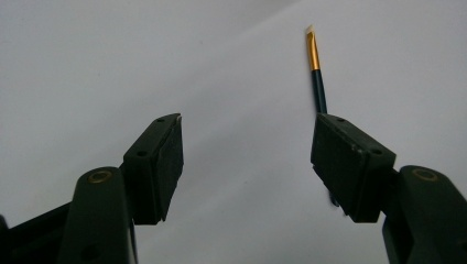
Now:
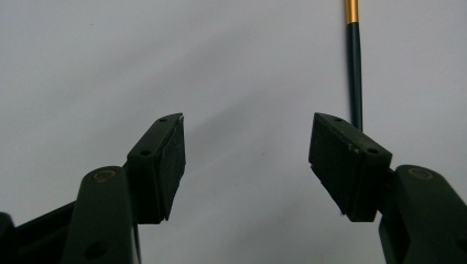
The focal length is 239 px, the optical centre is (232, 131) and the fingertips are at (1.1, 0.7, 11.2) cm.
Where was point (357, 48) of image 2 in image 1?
[321, 90]
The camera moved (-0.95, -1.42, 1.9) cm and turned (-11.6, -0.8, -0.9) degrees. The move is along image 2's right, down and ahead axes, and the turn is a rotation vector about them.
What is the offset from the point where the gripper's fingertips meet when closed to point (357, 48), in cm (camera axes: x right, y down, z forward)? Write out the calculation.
In image 1: (321, 90)
Lens distortion: small
Corrected for the turn = (321, 90) rotated by (11.6, 0.8, 0.9) degrees = (331, 39)
Disparity in x = 331 − 357 = -26 px
Pixels from centre = 331 − 232 = 99 px
Depth = (focal length × move right − pixels from centre × move ahead) ÷ disparity = (239 × (-0.95) − 99 × 1.9) ÷ (-26) = (-227.05 − 188.1) ÷ (-26) = -415.15 ÷ (-26) = 16.0 cm
Right of the camera = (x − centre x) × depth ÷ focal length = (357 − 232) × 16.0 ÷ 239 = 8.4 cm
Down from the camera = (y − centre y) × depth ÷ focal length = (48 − 131) × 16.0 ÷ 239 = -5.6 cm
From the fingertips = (right, down, depth) − fingertips = (8.4, -5.6, 16.0) − (1.1, 0.7, 11.2) = (7.3, -6.3, 4.8) cm
If I closed now, would that point be between the fingertips? no
